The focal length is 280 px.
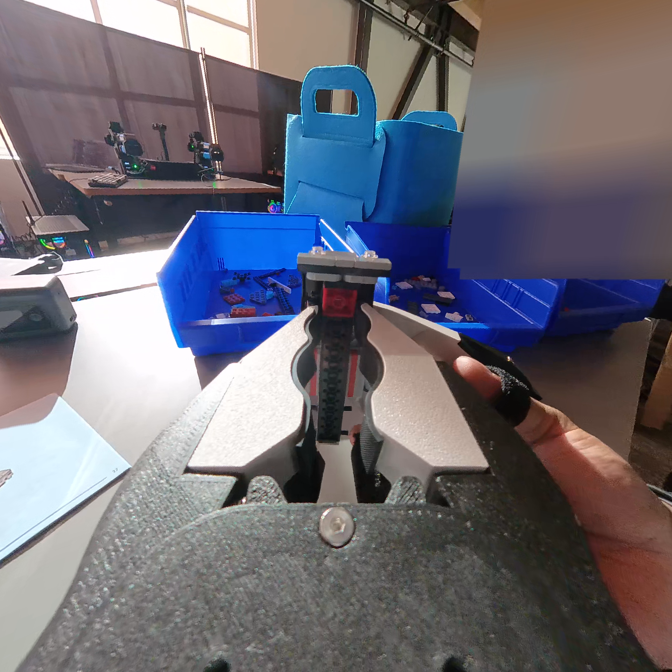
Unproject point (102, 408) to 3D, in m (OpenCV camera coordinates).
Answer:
(-0.207, 0.064, 0.250)

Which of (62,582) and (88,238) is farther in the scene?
(88,238)

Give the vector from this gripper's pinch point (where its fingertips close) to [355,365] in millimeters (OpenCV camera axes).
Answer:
(11, 32, 5)

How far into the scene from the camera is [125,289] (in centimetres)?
43.8

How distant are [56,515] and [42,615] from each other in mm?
53

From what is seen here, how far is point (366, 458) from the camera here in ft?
0.652

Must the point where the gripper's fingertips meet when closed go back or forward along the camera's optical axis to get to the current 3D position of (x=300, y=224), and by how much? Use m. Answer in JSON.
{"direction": "forward", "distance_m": 0.370}

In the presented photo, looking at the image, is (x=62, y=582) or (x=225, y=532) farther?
(x=62, y=582)

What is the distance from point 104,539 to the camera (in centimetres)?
5.2

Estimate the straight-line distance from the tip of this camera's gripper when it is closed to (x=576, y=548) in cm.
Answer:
12.3

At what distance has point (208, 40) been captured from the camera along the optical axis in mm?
3090

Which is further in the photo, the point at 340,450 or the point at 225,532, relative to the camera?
the point at 340,450

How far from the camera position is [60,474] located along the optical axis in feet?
0.652

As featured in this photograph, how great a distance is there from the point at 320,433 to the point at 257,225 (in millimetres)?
437

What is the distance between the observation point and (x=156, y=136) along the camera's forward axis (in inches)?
115.02

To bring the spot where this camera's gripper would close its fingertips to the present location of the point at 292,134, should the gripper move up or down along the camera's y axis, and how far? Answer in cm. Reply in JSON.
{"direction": "up", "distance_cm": 41.2}

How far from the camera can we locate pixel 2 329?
0.301m

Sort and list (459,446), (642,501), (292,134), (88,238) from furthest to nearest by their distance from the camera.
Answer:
(88,238)
(292,134)
(642,501)
(459,446)

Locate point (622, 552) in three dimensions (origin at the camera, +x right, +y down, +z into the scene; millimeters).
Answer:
(121, 91, 119)

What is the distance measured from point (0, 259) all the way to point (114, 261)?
5.43 inches

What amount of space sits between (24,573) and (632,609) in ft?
0.950

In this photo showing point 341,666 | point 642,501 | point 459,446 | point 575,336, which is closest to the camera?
point 341,666

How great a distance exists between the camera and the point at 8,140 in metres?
2.227

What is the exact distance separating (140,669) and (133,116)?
3969 mm

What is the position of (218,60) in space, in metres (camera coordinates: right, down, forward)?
(-1.285, -3.003, 3.076)

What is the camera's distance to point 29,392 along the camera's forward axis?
0.257 m

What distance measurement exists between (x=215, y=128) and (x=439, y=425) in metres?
4.321
